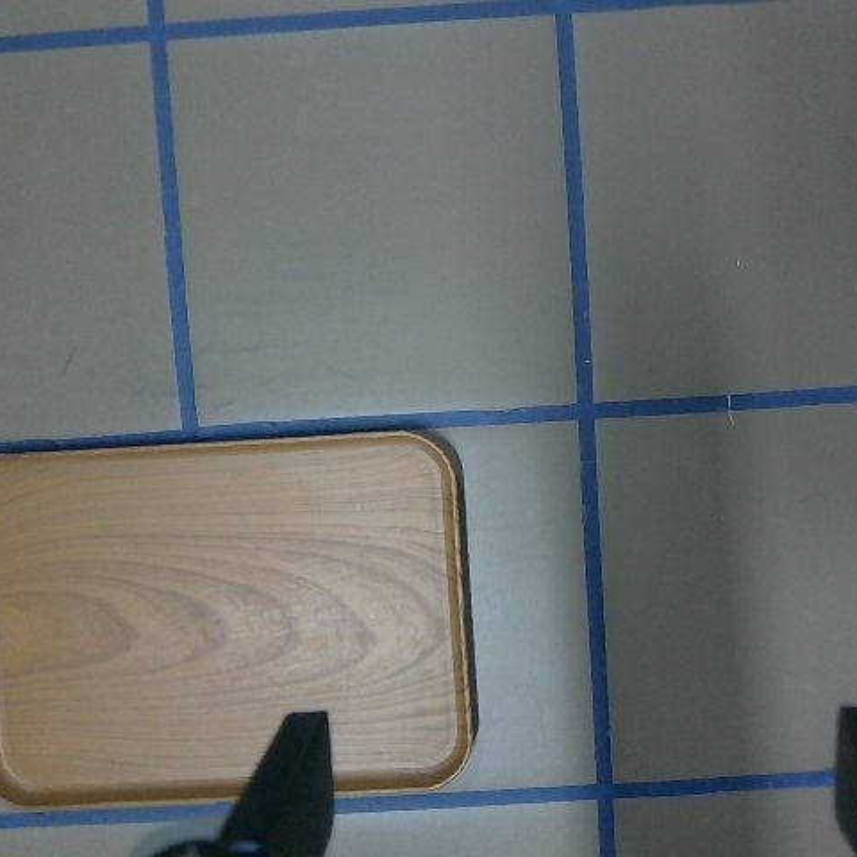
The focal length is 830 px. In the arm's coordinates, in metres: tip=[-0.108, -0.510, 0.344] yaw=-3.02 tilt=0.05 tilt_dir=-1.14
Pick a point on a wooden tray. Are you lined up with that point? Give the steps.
Wooden tray: at (165, 599)
Going straight down, the gripper lands at: (543, 492)
Error right in the picture ≈ -0.236 m
Error up in the picture ≈ -0.066 m
Picture right, in the arm's axes = (cos(yaw), sin(yaw)) = (cos(-3.02), sin(-3.02)) = (-0.993, -0.121)
Picture up, in the arm's axes = (-sin(yaw), cos(yaw)) = (0.121, -0.993)
Move = error right × picture right + error up × picture up = -0.236 × (-0.993, -0.121) + (-0.066) × (0.121, -0.993) = (0.226, 0.094) m
Goal = tip + move = (-0.108, -0.510) + (0.226, 0.094) = (0.118, -0.416) m
Length of the move = √(0.226² + 0.094²) = 0.245 m
Lined up (within 0.02 m)? 0.245 ≥ 0.02, so no
